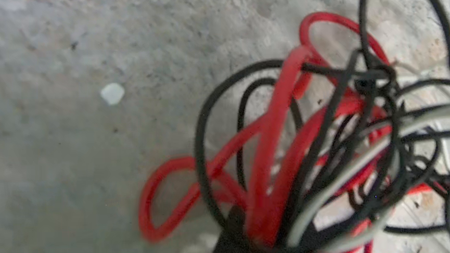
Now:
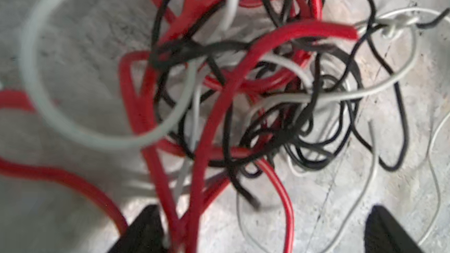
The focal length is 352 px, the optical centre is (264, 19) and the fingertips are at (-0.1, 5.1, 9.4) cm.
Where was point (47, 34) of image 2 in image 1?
[180, 61]
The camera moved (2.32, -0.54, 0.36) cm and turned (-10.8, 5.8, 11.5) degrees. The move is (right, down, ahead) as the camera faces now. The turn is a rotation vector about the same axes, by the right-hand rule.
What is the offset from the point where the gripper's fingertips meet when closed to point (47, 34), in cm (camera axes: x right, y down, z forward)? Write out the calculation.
In image 1: (180, 61)
Lens distortion: small
Corrected for the turn = (180, 61) rotated by (10.8, -5.8, -11.5) degrees = (146, 15)
Disparity in x = 146 − 47 = 99 px
Pixels from centre = 146 − 264 = -118 px
Depth = (focal length × move right − pixels from centre × move ahead) / disparity = (352 × 2.32 − (-118) × 0.36) / 99 = (816.64 − (-42.48)) / 99 = 859.12 / 99 = 8.7 cm
Right of the camera = (x − centre x) × depth / focal length = (47 − 264) × 8.7 / 352 = -5.4 cm
Down from the camera = (y − centre y) × depth / focal length = (34 − 19) × 8.7 / 352 = 0.4 cm
Offset = (right, down, depth) − fingertips = (-5.4, 0.4, 8.7) − (-0.1, 5.1, 9.4) = (-5.3, -4.7, -0.7) cm
Between the fingers? no
